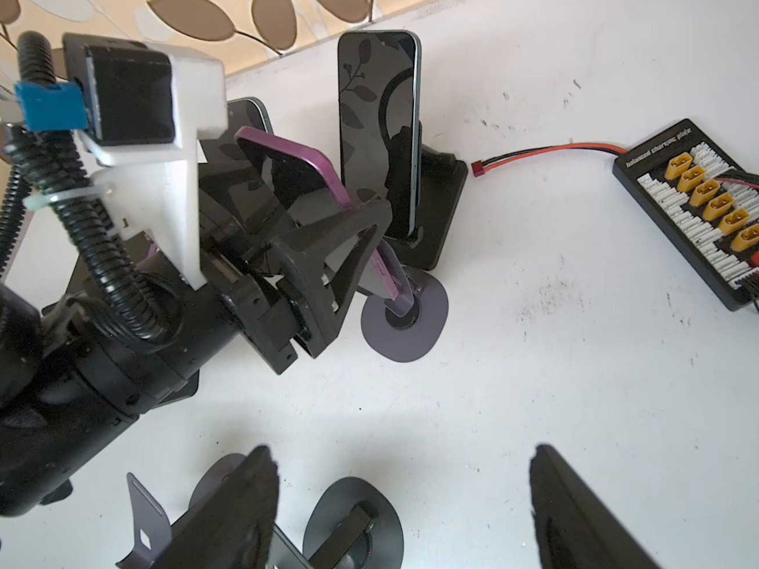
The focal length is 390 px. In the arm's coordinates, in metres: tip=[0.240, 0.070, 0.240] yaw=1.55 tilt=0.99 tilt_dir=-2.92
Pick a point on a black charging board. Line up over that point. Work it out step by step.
Black charging board: pixel (722, 265)
Going straight down, the gripper lands at: (509, 467)
Gap right in the picture ≈ 0.165 m
Gap up in the picture ≈ 0.120 m
Picture right, in the arm's axes = (cos(yaw), sin(yaw)) = (cos(1.55), sin(1.55)) = (0.021, 1.000)
Picture up, in the arm's axes = (-sin(yaw), cos(yaw)) = (-1.000, 0.021)
Move = gap right × picture right + gap up × picture up = 0.165 × (0.021, 1.000) + 0.120 × (-1.000, 0.021) = (-0.117, 0.168) m
Target = tip + move = (0.240, 0.070) + (-0.117, 0.168) = (0.123, 0.238) m
Length of the move = √((-0.117)² + 0.168²) = 0.205 m
Lined up before the move (within 0.02 m)? 0.205 ≥ 0.02, so no
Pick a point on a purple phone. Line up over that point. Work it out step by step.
Purple phone: pixel (318, 191)
Going straight down, the gripper lands at: (509, 467)
Gap right in the picture ≈ -0.070 m
Gap up in the picture ≈ 0.129 m
Picture right, in the arm's axes = (cos(yaw), sin(yaw)) = (cos(1.55), sin(1.55)) = (0.021, 1.000)
Picture up, in the arm's axes = (-sin(yaw), cos(yaw)) = (-1.000, 0.021)
Move = gap right × picture right + gap up × picture up = -0.070 × (0.021, 1.000) + 0.129 × (-1.000, 0.021) = (-0.130, -0.067) m
Target = tip + move = (0.240, 0.070) + (-0.130, -0.067) = (0.110, 0.003) m
Length of the move = √((-0.130)² + (-0.067)²) = 0.146 m
Lined up before the move (within 0.02 m)? 0.146 ≥ 0.02, so no
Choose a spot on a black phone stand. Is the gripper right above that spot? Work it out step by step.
Black phone stand: pixel (441, 186)
Going straight down, the gripper lands at: (509, 467)
Gap right in the picture ≈ -0.037 m
Gap up in the picture ≈ 0.237 m
Picture right, in the arm's axes = (cos(yaw), sin(yaw)) = (cos(1.55), sin(1.55)) = (0.021, 1.000)
Picture up, in the arm's axes = (-sin(yaw), cos(yaw)) = (-1.000, 0.021)
Move = gap right × picture right + gap up × picture up = -0.037 × (0.021, 1.000) + 0.237 × (-1.000, 0.021) = (-0.238, -0.032) m
Target = tip + move = (0.240, 0.070) + (-0.238, -0.032) = (0.002, 0.038) m
Length of the move = √((-0.238)² + (-0.032)²) = 0.240 m
Lined up (within 0.02 m)? 0.240 ≥ 0.02, so no
